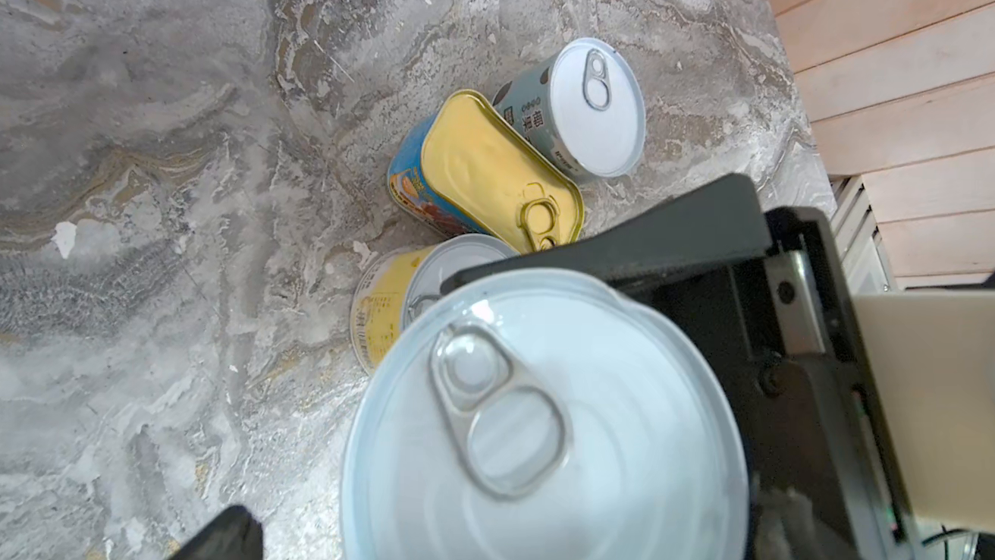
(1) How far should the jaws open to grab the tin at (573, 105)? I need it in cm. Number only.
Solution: 8.0
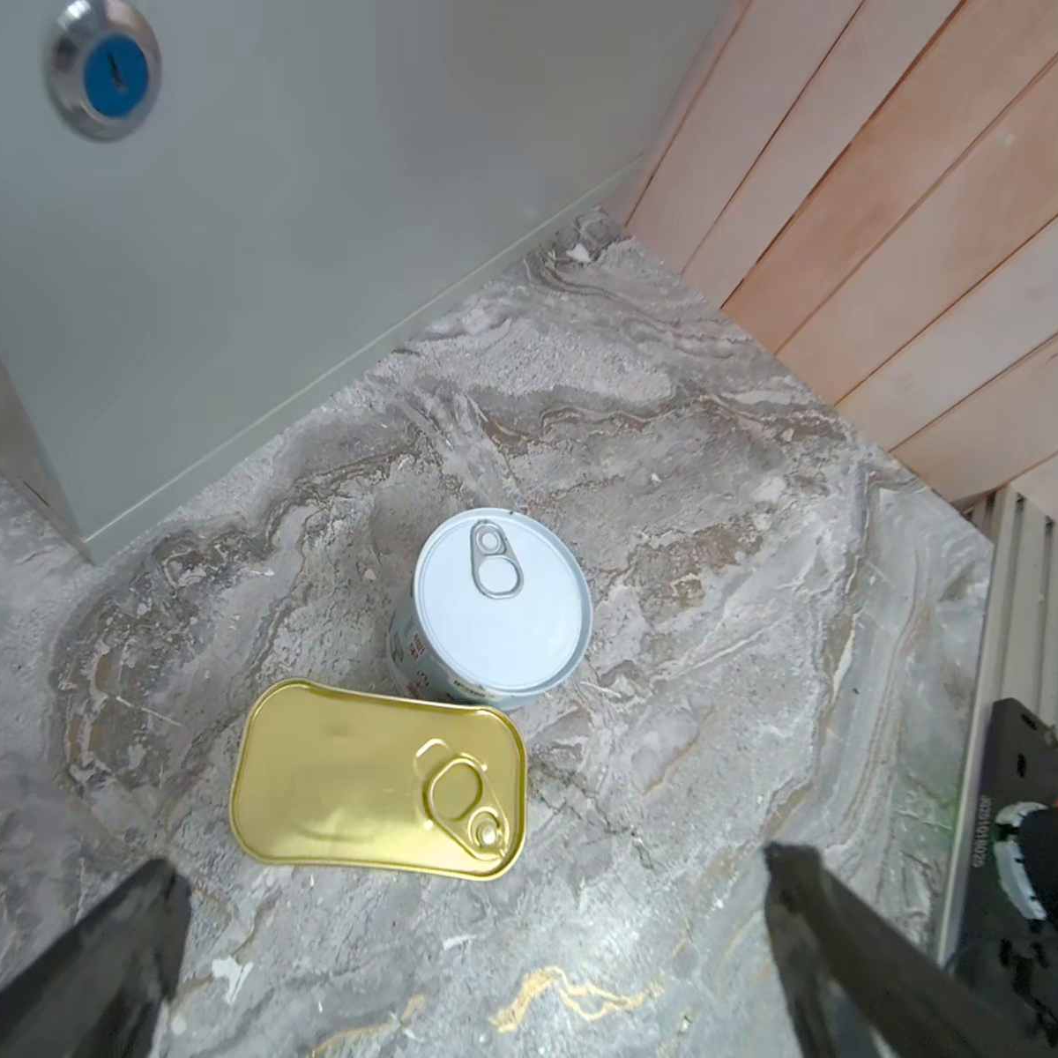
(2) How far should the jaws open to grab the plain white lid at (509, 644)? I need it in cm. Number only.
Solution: 7.2
